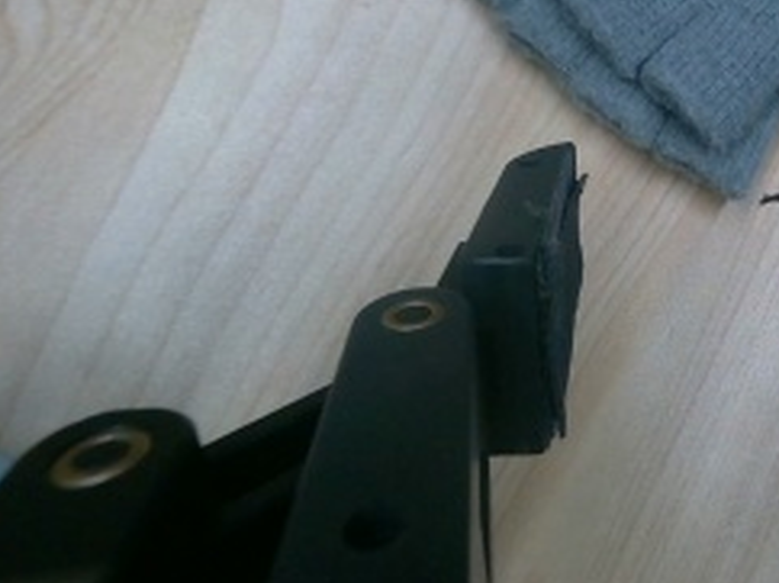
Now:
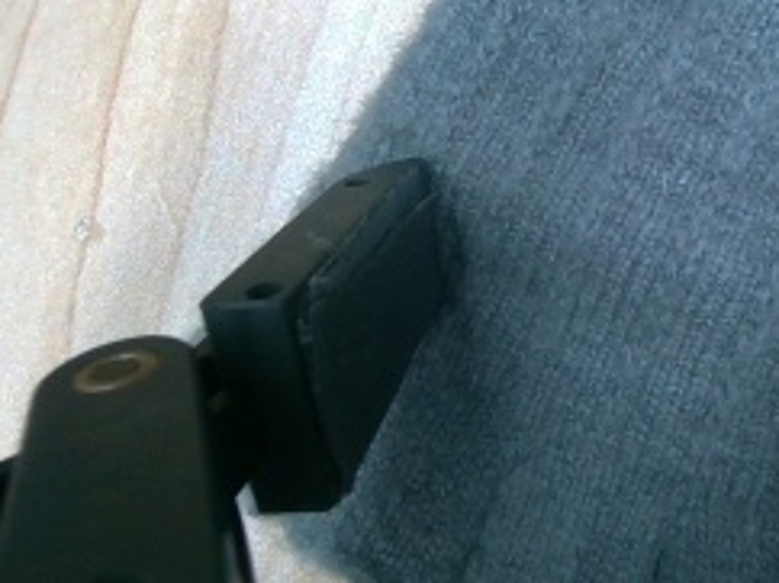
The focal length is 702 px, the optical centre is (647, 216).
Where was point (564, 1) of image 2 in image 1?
out of view
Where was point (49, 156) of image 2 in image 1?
out of view
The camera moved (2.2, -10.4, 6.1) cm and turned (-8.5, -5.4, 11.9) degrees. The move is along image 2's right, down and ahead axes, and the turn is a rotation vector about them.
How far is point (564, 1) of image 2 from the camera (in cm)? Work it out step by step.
In image 1: out of view, so can't triangulate
Depth ≈ 10.3 cm
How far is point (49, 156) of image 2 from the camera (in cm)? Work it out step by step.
In image 1: out of view, so can't triangulate
Depth ≈ 10.8 cm
